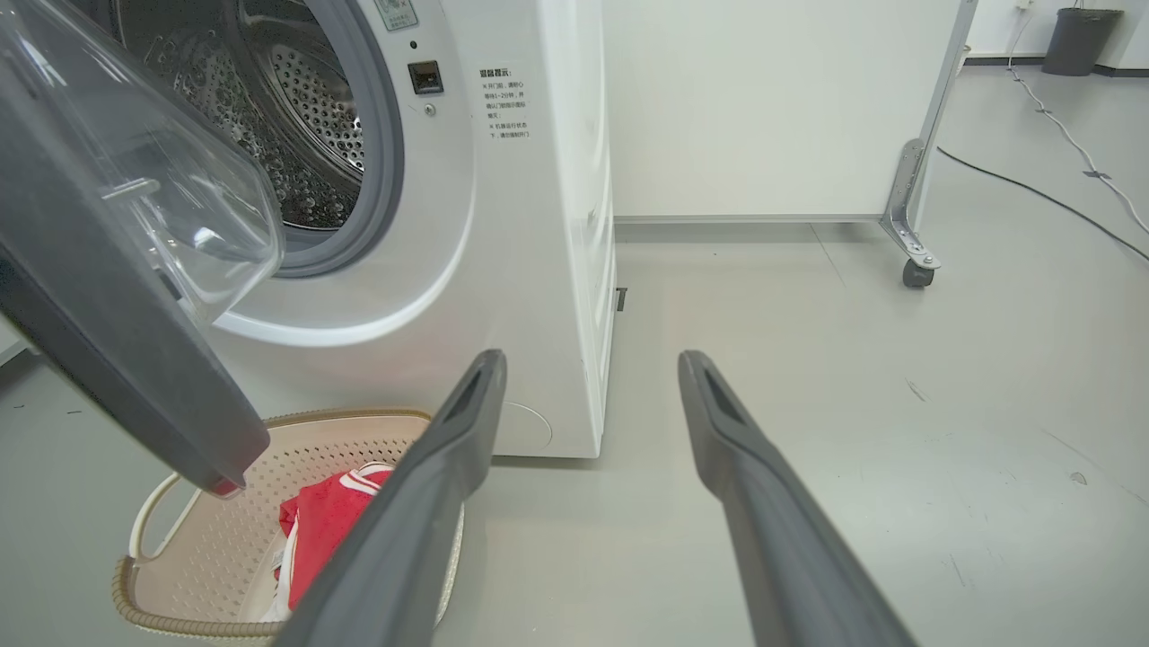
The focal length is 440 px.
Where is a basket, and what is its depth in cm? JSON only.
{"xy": [193, 591], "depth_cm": 41.6}
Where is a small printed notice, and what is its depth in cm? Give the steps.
Location: (504, 88)
Edge pixels: (481, 105), (529, 102)
Span in pixels = sqrt((529 - 481)^2 + (105 - 102)^2) = 48 px
True span: about 3.3 cm
Distance from the camera = focal length * true span / span in pixels = 440 * 3.3 / 48 = 30.2 cm
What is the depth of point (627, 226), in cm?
115.0
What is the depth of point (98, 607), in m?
0.49
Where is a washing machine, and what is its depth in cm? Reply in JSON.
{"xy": [413, 109], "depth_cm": 33.0}
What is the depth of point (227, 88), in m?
0.63
